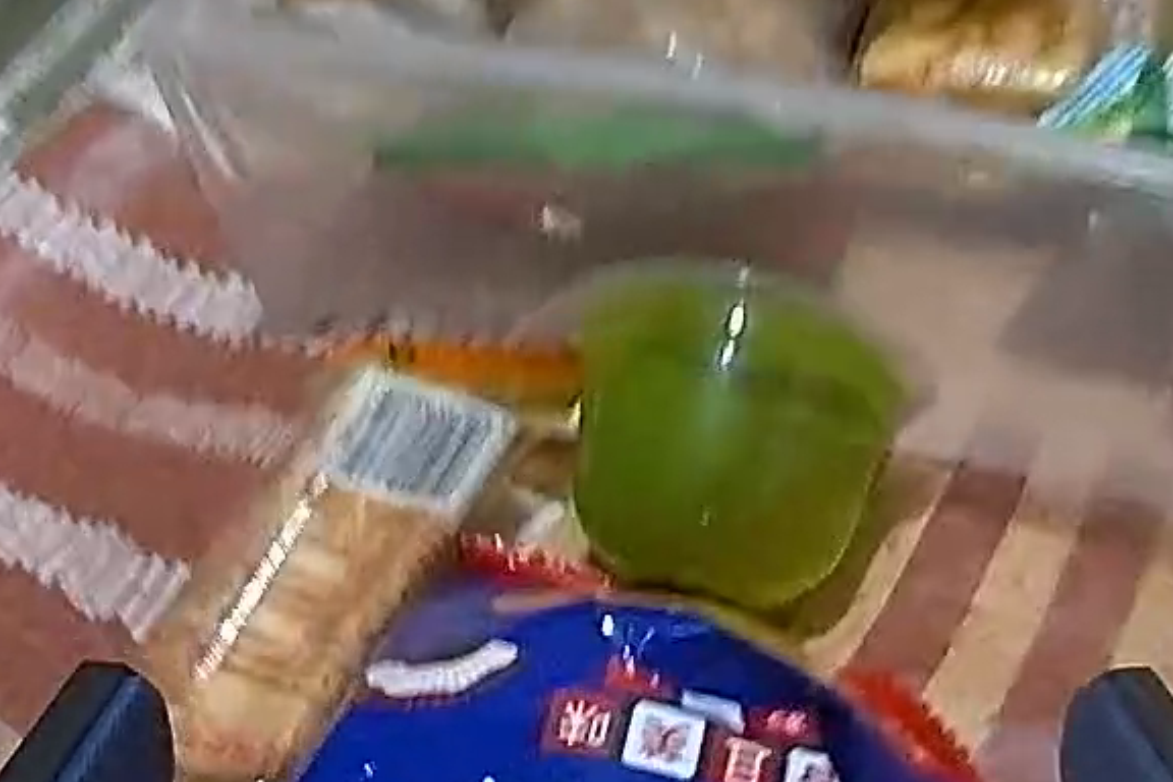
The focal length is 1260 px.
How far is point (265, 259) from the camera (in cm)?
24.6
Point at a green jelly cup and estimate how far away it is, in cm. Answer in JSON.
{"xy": [742, 420], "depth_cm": 17.1}
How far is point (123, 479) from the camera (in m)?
0.240
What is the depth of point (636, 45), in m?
0.203
